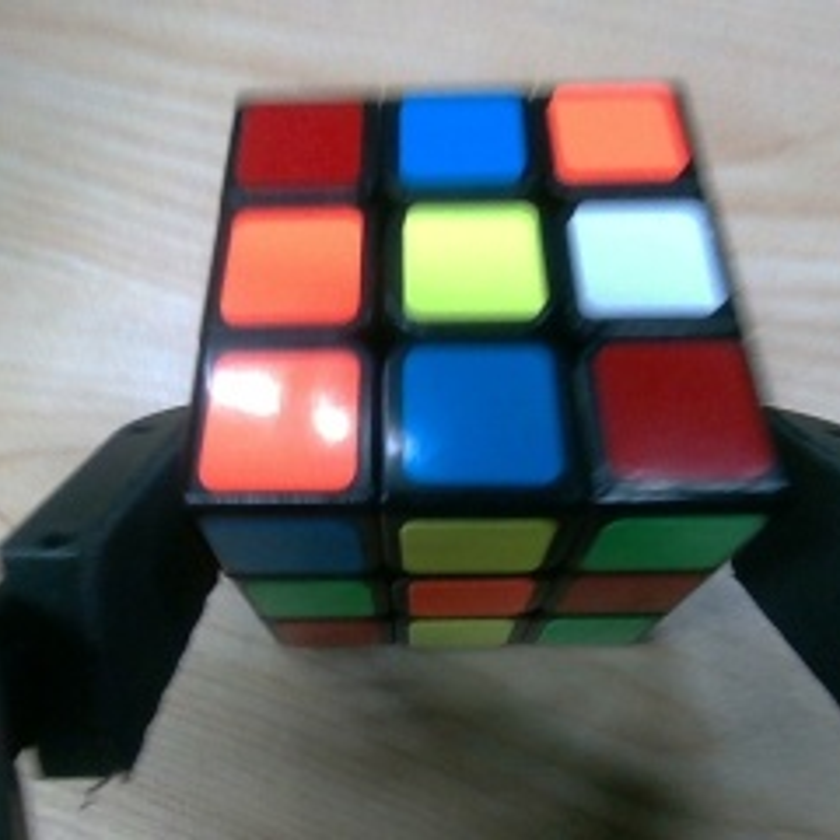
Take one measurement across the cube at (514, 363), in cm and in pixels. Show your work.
Physical size ≈ 5.0 cm
Edges: (202, 370), (744, 359)
Size in the image = √((744 − 202)² + (370 − 359)²) = 542 px
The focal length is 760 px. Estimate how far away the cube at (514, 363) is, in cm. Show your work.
Distance from the camera = focal length × physical size / size in the image = 760 × 5.0 / 542 = 7.0 cm
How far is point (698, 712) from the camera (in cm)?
11.2
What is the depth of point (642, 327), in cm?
7.1
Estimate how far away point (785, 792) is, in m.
0.107
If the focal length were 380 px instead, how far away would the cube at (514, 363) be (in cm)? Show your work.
Distance from the camera = focal length × physical size / size in the image = 380 × 5.0 / 542 = 3.5 cm
